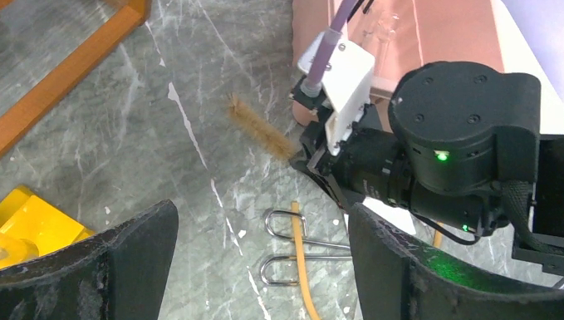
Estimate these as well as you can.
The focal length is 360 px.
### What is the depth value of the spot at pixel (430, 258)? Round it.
From the lens, the spot at pixel (430, 258) is about 3 inches away.

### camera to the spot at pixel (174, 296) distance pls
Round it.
In camera coordinates, the spot at pixel (174, 296) has a depth of 13 inches.

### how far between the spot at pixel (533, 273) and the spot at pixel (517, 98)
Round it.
The straight-line distance between the spot at pixel (533, 273) and the spot at pixel (517, 98) is 18 inches.

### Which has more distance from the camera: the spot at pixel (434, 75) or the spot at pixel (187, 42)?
Between the spot at pixel (187, 42) and the spot at pixel (434, 75), the object deeper in the scene is the spot at pixel (187, 42).

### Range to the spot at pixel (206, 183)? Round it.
From where the picture was taken, the spot at pixel (206, 183) is about 14 inches away.

